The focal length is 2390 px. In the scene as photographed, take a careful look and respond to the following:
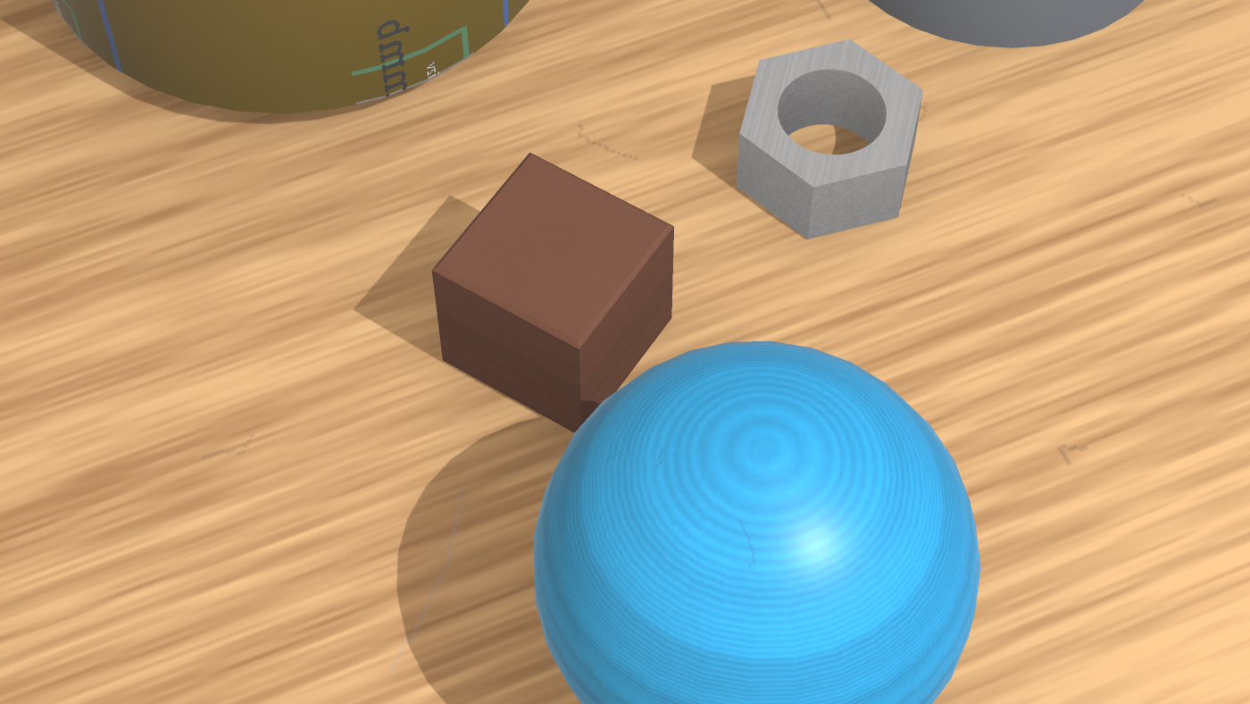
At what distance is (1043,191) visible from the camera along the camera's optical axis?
37.3 cm

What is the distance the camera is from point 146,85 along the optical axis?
0.38 m

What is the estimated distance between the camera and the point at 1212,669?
328 mm

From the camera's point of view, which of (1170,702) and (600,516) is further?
(1170,702)

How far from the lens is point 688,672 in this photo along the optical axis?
28.1 centimetres

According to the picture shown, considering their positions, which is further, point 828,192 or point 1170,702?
point 828,192

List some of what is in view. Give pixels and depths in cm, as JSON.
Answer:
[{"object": "ball", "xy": [756, 539], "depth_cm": 27.8}]

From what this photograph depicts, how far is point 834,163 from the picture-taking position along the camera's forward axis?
0.36 metres

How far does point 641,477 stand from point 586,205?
0.07m

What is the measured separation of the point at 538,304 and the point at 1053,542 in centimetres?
8.0

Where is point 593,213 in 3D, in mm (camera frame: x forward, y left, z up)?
(340, 5, 20)

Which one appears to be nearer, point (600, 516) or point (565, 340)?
point (600, 516)

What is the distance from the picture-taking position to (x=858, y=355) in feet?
1.17

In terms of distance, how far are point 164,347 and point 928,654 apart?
0.433 feet

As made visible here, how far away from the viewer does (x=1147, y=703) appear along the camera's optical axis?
32.6 cm

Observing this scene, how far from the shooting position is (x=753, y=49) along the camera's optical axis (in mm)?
389

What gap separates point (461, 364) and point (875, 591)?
0.09 metres

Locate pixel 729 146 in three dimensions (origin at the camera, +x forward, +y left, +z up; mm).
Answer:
(378, -16, 33)
